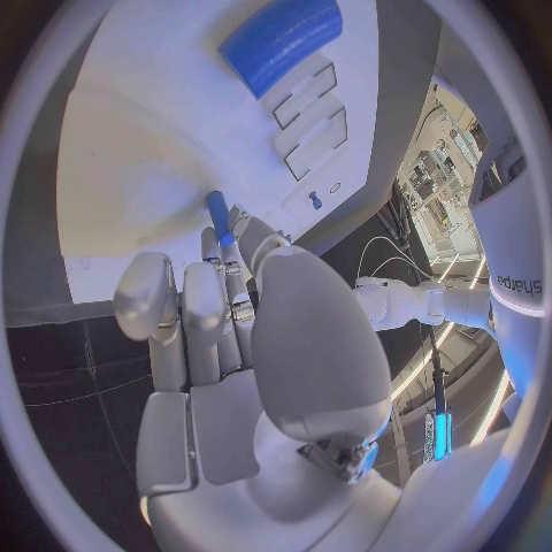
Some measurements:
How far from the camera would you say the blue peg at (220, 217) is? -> I'd say 12.5 centimetres.
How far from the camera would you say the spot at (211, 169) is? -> I'd say 11.5 centimetres.
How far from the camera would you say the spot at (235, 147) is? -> I'd say 11.0 centimetres.
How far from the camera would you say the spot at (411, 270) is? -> I'd say 54.4 centimetres.
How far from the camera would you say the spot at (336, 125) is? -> I'd say 10.9 centimetres.
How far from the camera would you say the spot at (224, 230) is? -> I'd say 12.4 centimetres.
